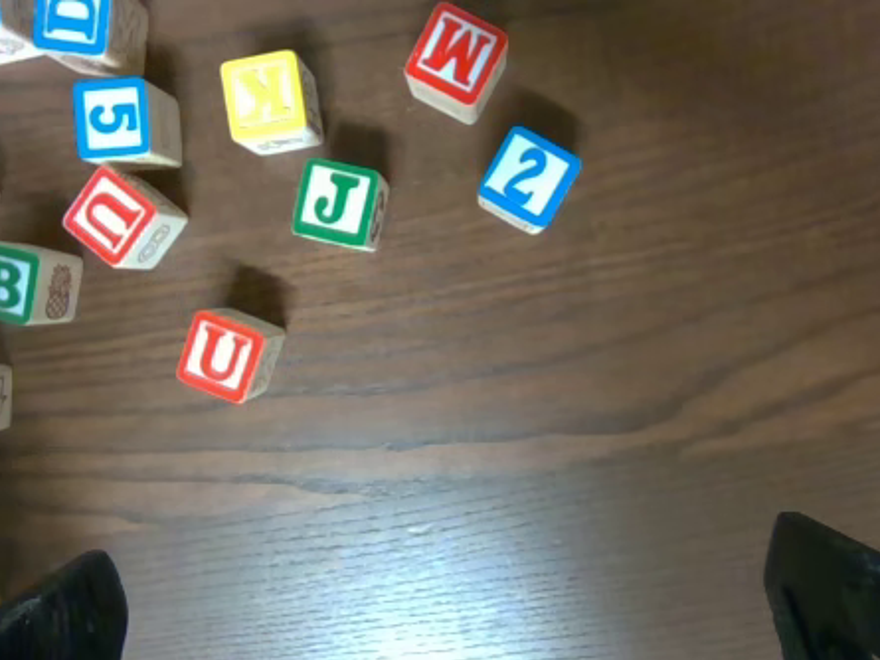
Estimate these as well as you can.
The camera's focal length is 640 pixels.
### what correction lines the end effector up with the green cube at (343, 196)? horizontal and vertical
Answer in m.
left: 0.032 and up: 0.023

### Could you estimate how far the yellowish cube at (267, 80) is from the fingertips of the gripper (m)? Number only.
0.213

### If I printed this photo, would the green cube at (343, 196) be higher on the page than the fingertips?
yes

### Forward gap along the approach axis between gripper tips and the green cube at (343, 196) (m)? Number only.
0.177

